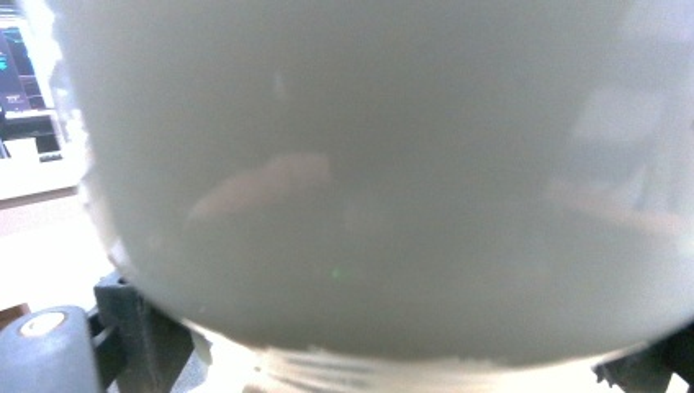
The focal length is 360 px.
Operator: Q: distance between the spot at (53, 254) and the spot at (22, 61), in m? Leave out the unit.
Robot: 0.730
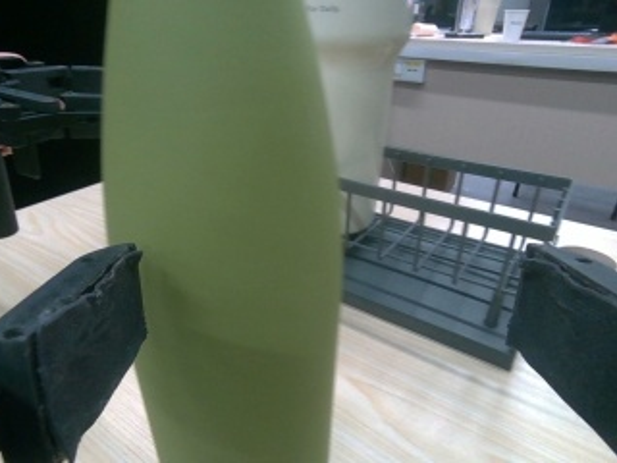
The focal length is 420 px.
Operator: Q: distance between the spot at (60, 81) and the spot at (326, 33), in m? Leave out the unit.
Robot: 0.195
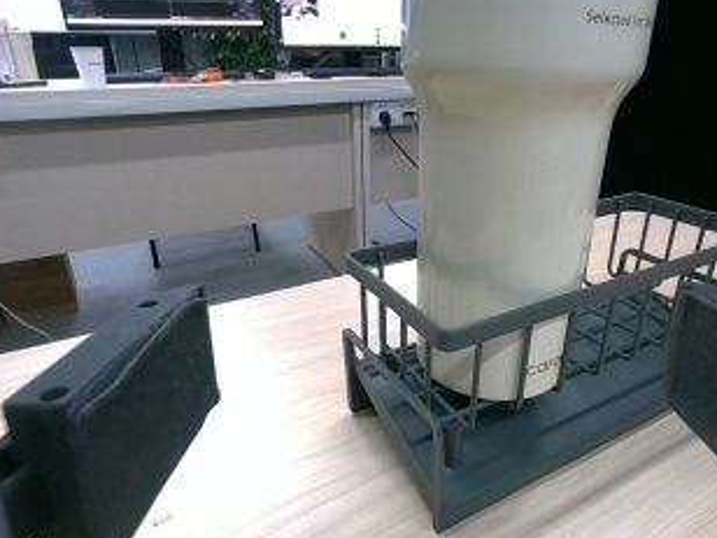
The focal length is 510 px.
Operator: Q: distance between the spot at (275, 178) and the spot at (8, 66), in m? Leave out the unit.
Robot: 0.734
